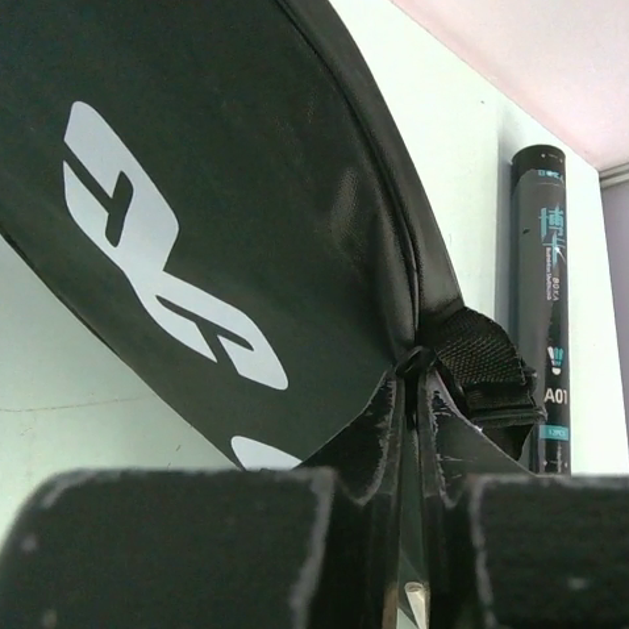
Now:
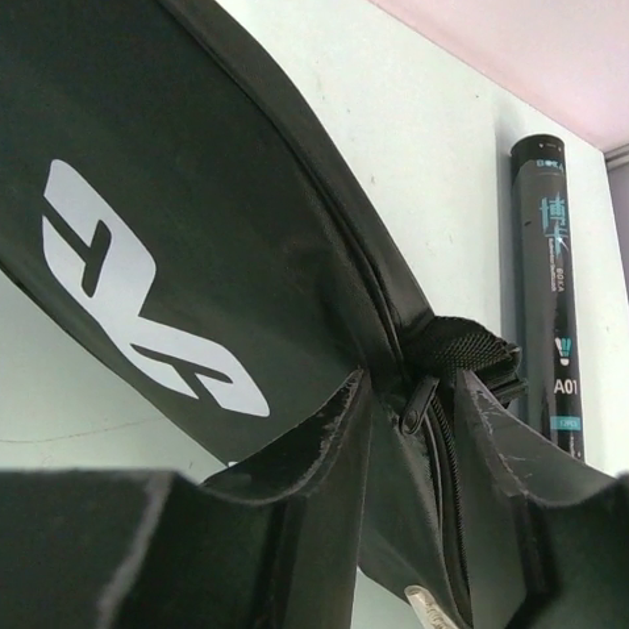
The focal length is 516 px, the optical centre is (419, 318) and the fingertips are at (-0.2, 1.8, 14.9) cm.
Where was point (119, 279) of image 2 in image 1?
[142, 233]
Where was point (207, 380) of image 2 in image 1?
[227, 344]
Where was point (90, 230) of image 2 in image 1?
[111, 181]
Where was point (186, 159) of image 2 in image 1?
[232, 105]
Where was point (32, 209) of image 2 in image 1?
[51, 152]
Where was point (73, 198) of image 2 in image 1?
[94, 144]
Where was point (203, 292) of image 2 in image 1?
[229, 255]
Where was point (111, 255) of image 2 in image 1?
[133, 209]
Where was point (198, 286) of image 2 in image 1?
[224, 248]
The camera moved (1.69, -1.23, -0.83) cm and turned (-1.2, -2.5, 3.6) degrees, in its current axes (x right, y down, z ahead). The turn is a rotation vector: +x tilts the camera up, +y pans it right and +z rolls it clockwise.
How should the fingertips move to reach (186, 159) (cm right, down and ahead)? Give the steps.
Same point in image 1: (232, 105)
Lens distortion: small
With the camera's turn undone = (232, 105) rotated by (1.2, 2.5, -3.6) degrees = (242, 107)
Parallax in x = 242 − 186 = 56 px
Pixels from centre = 242 − 419 = -177 px
Depth = (focal length × move right − pixels from centre × move ahead) / parallax = (516 × 1.69 − (-177) × (-0.83)) / 56 = (872.04 − 146.91) / 56 = 725.13 / 56 = 12.9 cm
Right of the camera = (x − centre x) × depth / focal length = (186 − 419) × 12.9 / 516 = -5.8 cm
Down from the camera = (y − centre y) × depth / focal length = (159 − 318) × 12.9 / 516 = -4.0 cm
Offset = (right, down, depth) − fingertips = (-5.8, -4.0, 12.9) − (-0.2, 1.8, 14.9) = (-5.6, -5.8, -2.0) cm
Between the fingers? no
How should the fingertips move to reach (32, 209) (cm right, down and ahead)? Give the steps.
Same point in image 1: (51, 152)
Lens distortion: small
With the camera's turn undone = (51, 152) rotated by (1.2, 2.5, -3.6) degrees = (72, 167)
Parallax in y = 167 − 209 = -42 px
Pixels from centre = 167 − 318 = -151 px
Depth = (focal length × move down − pixels from centre × move ahead) / parallax = (516 × (-1.23) − (-151) × (-0.83)) / (-42) = (-634.68 − 125.33) / (-42) = -760.01 / (-42) = 18.1 cm
Right of the camera ≈ -13.8 cm
Down from the camera ≈ -3.9 cm
Offset = (right, down, depth) − fingertips = (-13.8, -3.9, 18.1) − (-0.2, 1.8, 14.9) = (-13.6, -5.7, 3.2) cm
Between the fingers? no
